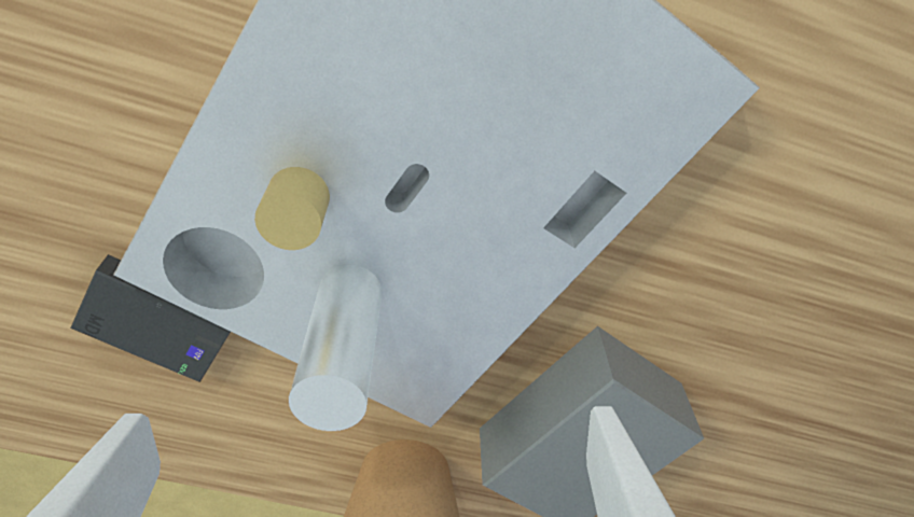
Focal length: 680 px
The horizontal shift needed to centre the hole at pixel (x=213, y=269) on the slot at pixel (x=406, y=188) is 87 mm.
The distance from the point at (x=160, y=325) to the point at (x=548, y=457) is 187 mm.
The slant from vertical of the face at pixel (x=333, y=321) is 0°.
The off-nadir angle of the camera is 33°.
